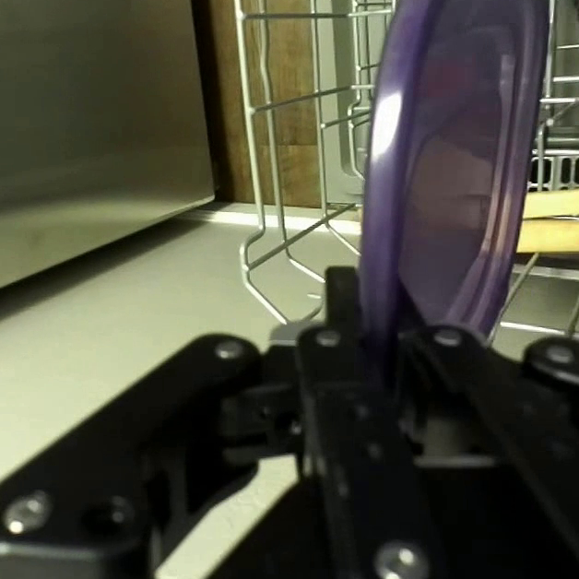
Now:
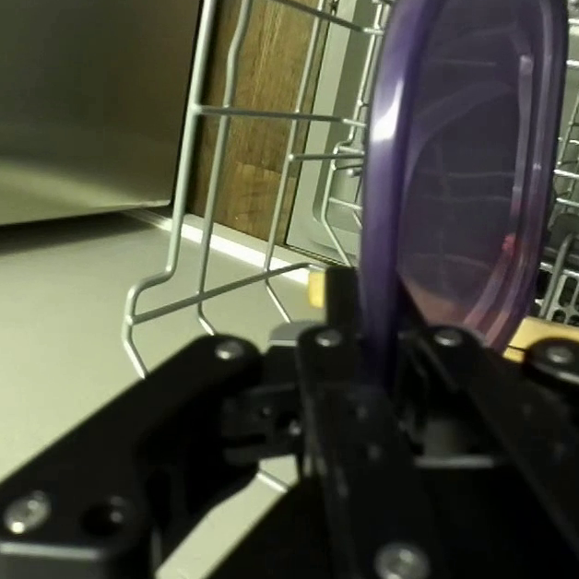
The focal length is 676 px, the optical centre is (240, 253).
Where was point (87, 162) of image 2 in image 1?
[139, 182]
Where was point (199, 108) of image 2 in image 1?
[255, 110]
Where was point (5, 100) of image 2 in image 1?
[64, 148]
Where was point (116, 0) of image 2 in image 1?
[127, 39]
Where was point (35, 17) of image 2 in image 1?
[69, 73]
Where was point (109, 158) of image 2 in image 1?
[155, 173]
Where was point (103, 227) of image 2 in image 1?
[167, 232]
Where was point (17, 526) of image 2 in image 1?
on the gripper
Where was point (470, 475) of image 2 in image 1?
on the gripper
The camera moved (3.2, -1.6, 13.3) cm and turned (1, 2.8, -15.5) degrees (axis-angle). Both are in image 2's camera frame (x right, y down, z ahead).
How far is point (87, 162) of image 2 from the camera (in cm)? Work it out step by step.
Same point in image 1: (139, 182)
Lens distortion: small
Corrected for the turn = (139, 182) rotated by (-1, -2.8, 15.5) degrees = (127, 164)
Parallax in x = 127 - 87 = 40 px
Pixels from centre = 127 - 240 = -113 px
Depth = (focal length * move right - pixels from centre * move ahead) / parallax = (676 * 3.2 - (-113) * 13.3) / 40 = (2163.2 - (-1502.9)) / 40 = 3666.1 / 40 = 91.7 cm
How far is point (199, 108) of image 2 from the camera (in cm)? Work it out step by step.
Same point in image 1: (255, 110)
Lens distortion: small
Corrected for the turn = (255, 110) rotated by (-1, -2.8, 15.5) degrees = (258, 127)
Parallax in x = 258 - 199 = 59 px
Pixels from centre = 258 - 240 = 18 px
Depth = (focal length * move right - pixels from centre * move ahead) / parallax = (676 * 3.2 - 18 * 13.3) / 59 = (2163.2 - 239.4) / 59 = 1923.8 / 59 = 32.6 cm
